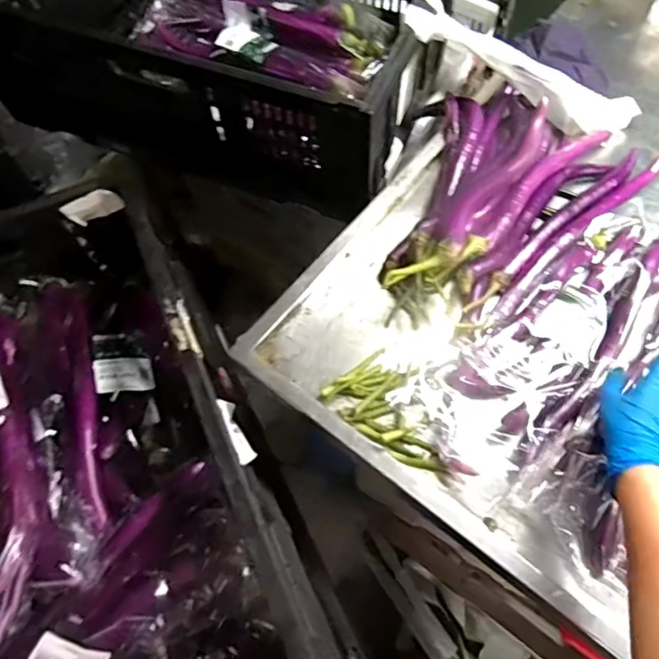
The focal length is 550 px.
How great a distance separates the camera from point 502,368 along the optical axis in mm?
579

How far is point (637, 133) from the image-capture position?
0.77 m

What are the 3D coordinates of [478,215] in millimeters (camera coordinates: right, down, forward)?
(178, -137, 623)

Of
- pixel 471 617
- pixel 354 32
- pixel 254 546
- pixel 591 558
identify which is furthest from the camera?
pixel 471 617

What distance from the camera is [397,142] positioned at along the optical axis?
0.79 metres

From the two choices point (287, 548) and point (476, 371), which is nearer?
point (476, 371)

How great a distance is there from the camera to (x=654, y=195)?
28.02 inches

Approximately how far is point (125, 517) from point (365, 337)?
11.64 inches

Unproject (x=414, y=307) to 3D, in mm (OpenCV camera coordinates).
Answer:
(104, -28, 644)

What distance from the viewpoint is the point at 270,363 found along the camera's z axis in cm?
62.2

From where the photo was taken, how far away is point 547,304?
61.5 cm

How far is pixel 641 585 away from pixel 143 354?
1.792 feet

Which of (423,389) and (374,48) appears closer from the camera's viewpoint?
(423,389)

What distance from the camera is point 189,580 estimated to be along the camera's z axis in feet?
1.67

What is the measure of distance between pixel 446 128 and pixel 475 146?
56mm

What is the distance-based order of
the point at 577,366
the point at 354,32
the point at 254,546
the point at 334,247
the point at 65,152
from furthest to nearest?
1. the point at 65,152
2. the point at 354,32
3. the point at 334,247
4. the point at 577,366
5. the point at 254,546

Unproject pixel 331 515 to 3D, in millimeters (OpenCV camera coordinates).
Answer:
(11, 351, 1089)

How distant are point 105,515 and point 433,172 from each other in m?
0.56

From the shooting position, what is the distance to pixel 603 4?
0.90 metres

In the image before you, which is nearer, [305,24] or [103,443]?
[103,443]

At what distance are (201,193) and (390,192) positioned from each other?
1.694 feet

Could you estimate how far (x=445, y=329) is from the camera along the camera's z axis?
632 mm

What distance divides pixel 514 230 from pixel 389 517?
0.70 m
